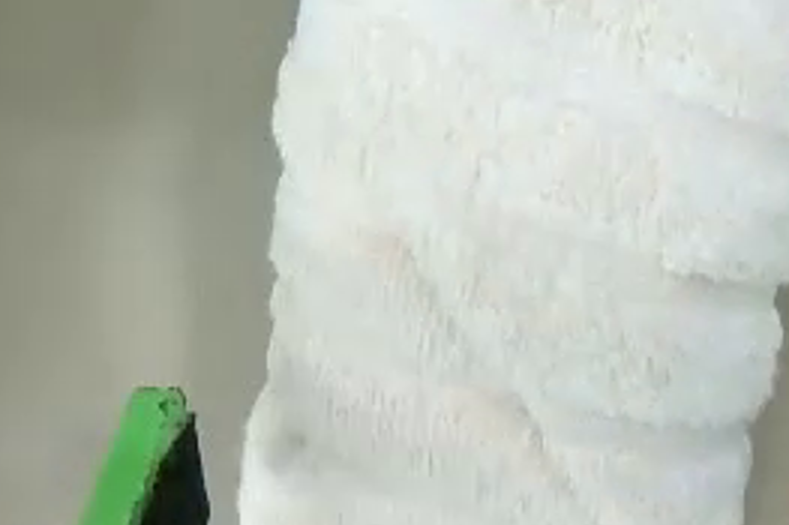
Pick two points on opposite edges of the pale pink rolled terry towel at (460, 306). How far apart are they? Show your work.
Real size ≈ 6.8 cm
Edges: (274, 284), (780, 344)
Size in pixels = sqrt((780 - 274)^2 + (344 - 284)^2) = 510 px
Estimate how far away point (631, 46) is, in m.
0.13
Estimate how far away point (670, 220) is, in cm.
13.1
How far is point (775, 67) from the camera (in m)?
0.13
